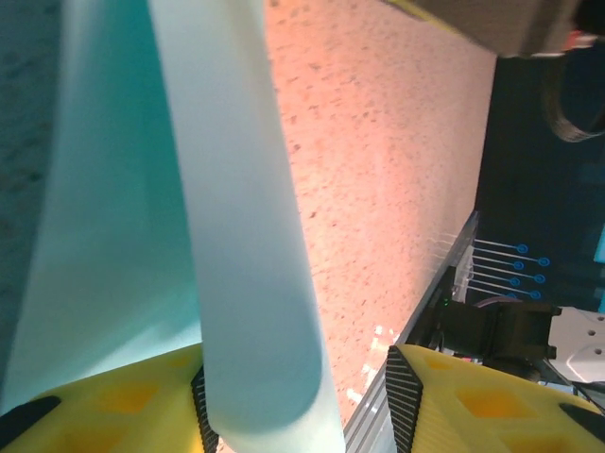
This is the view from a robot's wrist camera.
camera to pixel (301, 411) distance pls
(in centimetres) 8.2 cm, roughly.
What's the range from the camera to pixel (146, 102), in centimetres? Estimated at 9.5 cm.
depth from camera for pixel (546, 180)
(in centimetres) I'd say 61.5 cm.
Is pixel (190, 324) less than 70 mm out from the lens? nope
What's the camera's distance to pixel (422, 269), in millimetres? Approximately 400 mm.
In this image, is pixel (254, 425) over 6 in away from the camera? nope
